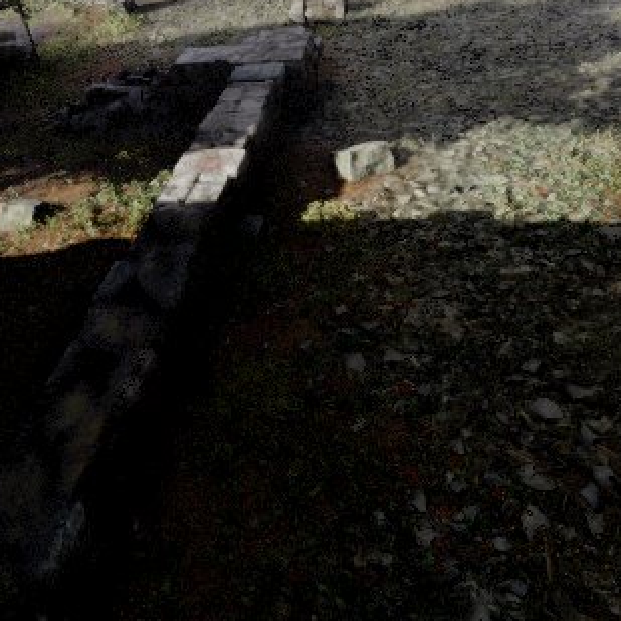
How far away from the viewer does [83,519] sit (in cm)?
485

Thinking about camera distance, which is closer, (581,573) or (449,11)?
(581,573)

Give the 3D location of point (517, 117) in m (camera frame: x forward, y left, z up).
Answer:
(10.18, -3.19, 3.11)

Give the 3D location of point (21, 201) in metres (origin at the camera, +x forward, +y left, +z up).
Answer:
(9.18, 4.42, 1.67)

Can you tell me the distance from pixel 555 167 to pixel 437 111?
8.28 feet

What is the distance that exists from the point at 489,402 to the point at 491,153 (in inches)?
183

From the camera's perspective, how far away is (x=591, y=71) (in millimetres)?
11186

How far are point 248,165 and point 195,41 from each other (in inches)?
345

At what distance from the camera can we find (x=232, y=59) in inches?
413

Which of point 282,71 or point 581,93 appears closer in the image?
point 282,71

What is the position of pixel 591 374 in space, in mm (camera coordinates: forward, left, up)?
(6309, -2433, -467)

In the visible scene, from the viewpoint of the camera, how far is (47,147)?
35.7ft

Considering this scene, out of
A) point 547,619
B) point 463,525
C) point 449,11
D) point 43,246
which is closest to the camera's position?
point 547,619

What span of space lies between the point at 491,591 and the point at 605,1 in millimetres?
13451

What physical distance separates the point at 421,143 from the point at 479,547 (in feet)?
20.8

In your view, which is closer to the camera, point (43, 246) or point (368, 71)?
point (43, 246)

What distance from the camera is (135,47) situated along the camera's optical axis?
15761 millimetres

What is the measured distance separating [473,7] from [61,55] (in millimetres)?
10412

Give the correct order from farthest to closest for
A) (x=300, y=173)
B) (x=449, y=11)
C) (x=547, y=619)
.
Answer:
(x=449, y=11) → (x=300, y=173) → (x=547, y=619)

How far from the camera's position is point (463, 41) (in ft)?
42.7

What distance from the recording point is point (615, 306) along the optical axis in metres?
6.92

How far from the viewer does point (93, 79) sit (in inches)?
551

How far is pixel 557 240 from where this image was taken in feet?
25.6
